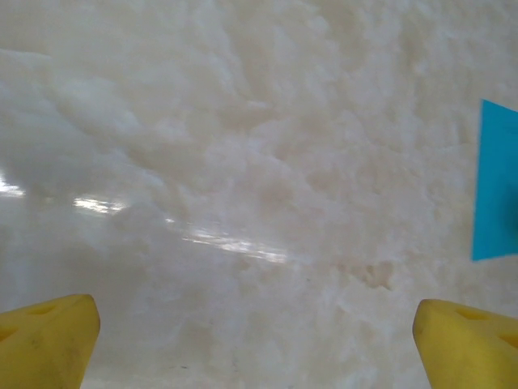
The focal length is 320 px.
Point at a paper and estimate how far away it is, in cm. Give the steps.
Location: (495, 182)
Endpoints: (494, 104), (494, 257)
Size in pixels = 257 − 104 = 153 px
Physical size ≈ 19.8 cm
Depth = focal length × physical size ÷ size in pixels = 320 × 19.8 ÷ 153 = 41.4 cm
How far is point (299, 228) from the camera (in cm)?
23.9
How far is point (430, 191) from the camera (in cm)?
32.8
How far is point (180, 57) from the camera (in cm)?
18.6
